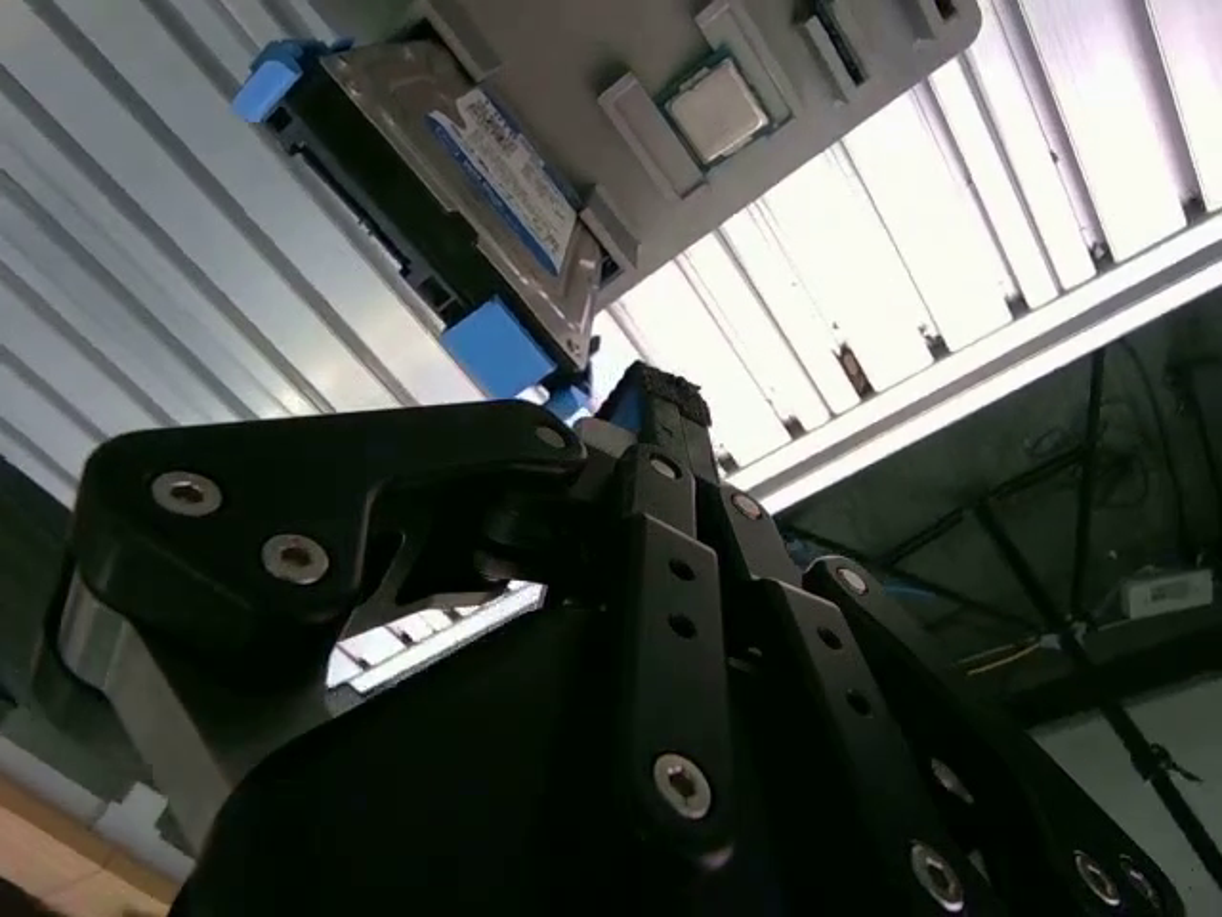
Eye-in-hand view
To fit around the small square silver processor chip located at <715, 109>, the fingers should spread 0.030 meters.
